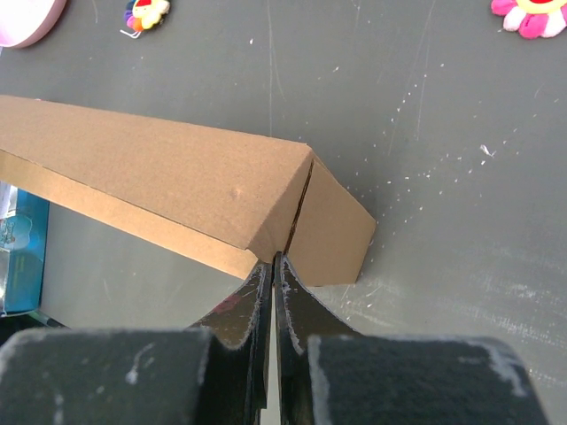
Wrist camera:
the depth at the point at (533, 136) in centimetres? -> 27.4 centimetres.
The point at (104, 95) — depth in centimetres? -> 48.4 centimetres.
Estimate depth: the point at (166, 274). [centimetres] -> 40.4 centimetres.
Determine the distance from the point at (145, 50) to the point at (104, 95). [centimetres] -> 8.9 centimetres.
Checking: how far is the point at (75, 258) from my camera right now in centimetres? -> 46.8 centimetres.
